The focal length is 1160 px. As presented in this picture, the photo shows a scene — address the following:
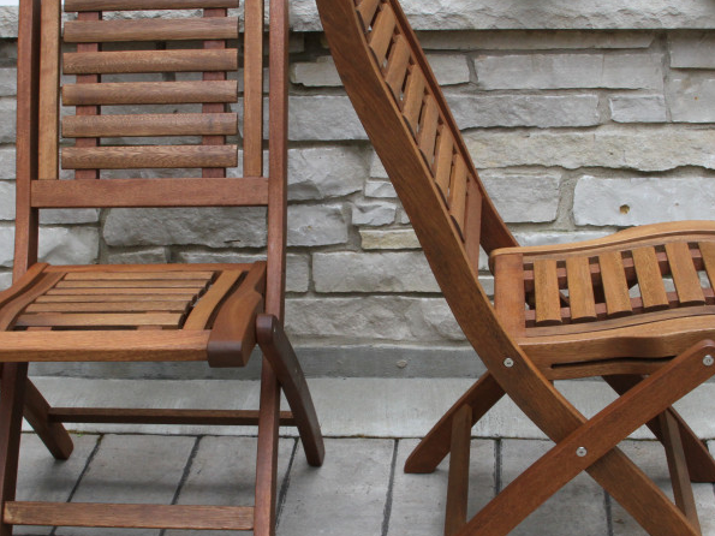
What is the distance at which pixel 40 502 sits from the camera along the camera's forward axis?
88.5 inches

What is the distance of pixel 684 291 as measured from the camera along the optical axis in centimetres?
210

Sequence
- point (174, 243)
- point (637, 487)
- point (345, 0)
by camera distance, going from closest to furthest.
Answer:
point (345, 0) < point (637, 487) < point (174, 243)

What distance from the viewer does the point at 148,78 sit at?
2.77m

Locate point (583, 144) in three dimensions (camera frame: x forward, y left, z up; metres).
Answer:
(2.75, -0.54, 0.29)

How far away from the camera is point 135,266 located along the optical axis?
2.47 meters

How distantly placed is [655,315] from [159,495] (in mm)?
1224

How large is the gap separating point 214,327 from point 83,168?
2.13 feet

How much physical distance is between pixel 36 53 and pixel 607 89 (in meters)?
1.29

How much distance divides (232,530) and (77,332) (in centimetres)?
55

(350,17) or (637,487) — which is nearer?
(350,17)

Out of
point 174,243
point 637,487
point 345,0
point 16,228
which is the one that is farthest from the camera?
point 174,243

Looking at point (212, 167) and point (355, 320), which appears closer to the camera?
point (212, 167)

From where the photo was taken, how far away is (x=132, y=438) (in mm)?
2876

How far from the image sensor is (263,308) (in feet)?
7.91

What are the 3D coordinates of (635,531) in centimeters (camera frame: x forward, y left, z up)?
(242, -58, -56)

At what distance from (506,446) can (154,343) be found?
1089mm

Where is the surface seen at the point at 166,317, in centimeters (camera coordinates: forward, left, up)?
(211, 35, -9)

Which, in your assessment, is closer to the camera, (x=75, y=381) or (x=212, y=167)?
(x=212, y=167)

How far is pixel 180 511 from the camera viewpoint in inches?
87.2

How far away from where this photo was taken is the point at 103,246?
9.71 ft

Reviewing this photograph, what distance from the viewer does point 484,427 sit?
284cm

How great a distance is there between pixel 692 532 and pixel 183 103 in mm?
1377
